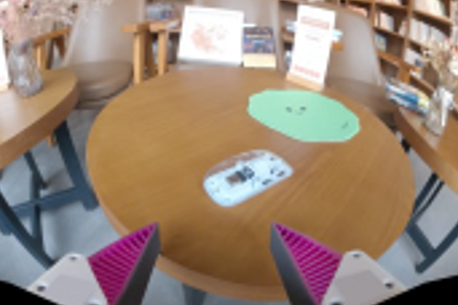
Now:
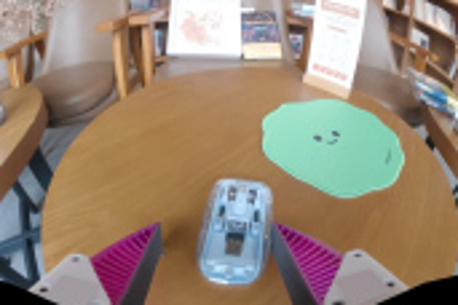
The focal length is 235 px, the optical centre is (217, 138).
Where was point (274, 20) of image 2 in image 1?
[271, 34]
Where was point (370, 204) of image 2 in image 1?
[324, 147]
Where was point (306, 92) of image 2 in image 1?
[288, 85]
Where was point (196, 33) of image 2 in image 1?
[204, 42]
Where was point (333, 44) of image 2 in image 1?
[309, 49]
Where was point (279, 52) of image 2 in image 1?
[274, 62]
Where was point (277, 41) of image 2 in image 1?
[272, 53]
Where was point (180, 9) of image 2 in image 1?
[192, 21]
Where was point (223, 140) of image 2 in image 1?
[221, 105]
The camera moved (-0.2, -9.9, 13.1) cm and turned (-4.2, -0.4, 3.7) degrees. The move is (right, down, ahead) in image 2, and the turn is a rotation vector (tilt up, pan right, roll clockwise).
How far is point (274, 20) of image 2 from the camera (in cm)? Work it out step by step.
Match in image 1: (271, 34)
Lens distortion: too large to triangulate
Depth ≈ 86.7 cm
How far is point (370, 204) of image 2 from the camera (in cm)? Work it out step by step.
Match in image 1: (324, 147)
Lens distortion: too large to triangulate
Depth ≈ 22.1 cm
